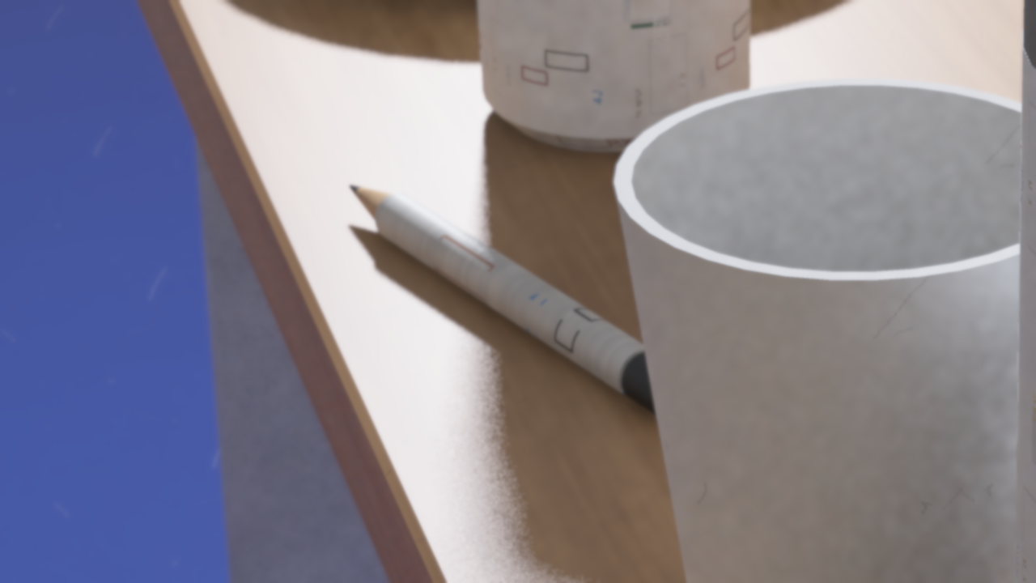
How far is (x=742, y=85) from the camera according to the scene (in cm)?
101.6

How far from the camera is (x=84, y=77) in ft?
11.324

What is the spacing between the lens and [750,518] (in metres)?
0.760

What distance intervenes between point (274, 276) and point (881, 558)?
0.267m

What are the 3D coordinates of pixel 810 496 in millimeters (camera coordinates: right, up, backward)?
(51, -36, -751)

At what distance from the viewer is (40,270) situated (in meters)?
3.131

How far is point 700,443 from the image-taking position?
759 mm

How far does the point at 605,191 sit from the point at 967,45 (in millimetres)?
119

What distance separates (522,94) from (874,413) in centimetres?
28.1

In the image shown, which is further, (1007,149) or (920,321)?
(1007,149)

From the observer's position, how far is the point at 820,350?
0.733 metres

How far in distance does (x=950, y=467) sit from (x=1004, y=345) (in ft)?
0.080

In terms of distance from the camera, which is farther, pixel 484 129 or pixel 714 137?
pixel 484 129

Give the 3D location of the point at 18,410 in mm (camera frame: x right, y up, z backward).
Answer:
(-340, -81, -2933)

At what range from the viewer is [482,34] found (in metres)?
1.015

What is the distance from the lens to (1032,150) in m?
0.669
